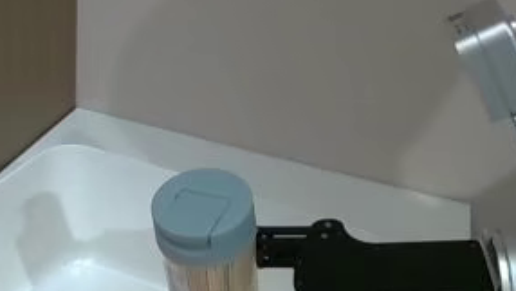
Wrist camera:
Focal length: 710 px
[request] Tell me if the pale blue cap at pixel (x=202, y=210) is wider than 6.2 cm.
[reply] no
